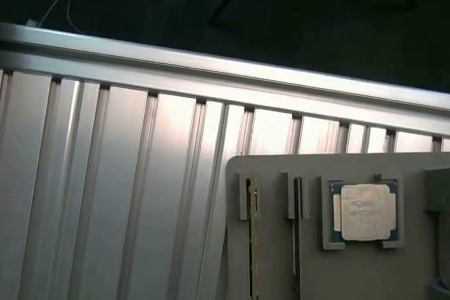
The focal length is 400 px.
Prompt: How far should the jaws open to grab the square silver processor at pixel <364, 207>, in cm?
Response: 4.8 cm

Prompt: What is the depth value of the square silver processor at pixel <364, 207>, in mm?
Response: 304 mm

